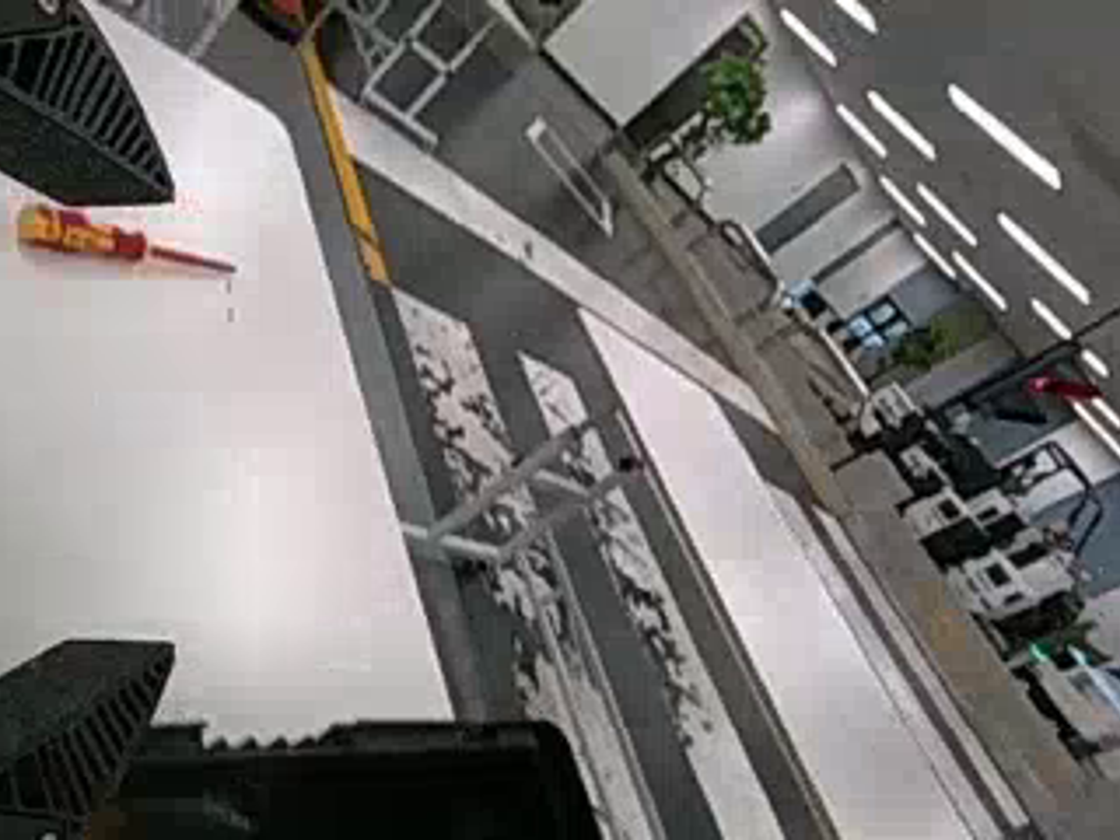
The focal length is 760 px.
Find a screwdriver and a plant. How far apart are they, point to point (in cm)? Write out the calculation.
Screwdriver: pixel (57, 229), depth ≈ 53.6 cm
Plant: pixel (733, 120), depth ≈ 807.1 cm
Offset in the image plane ≈ 445.5 cm
Depth offset = 807.1 - 53.6 = 753.5 cm
Straight-line distance = √(offset in the image plane² + depth offset²) = √(445.5² + 753.5²) = 875.3 cm
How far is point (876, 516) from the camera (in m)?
5.993
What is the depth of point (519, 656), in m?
1.957
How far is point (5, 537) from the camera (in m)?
0.407
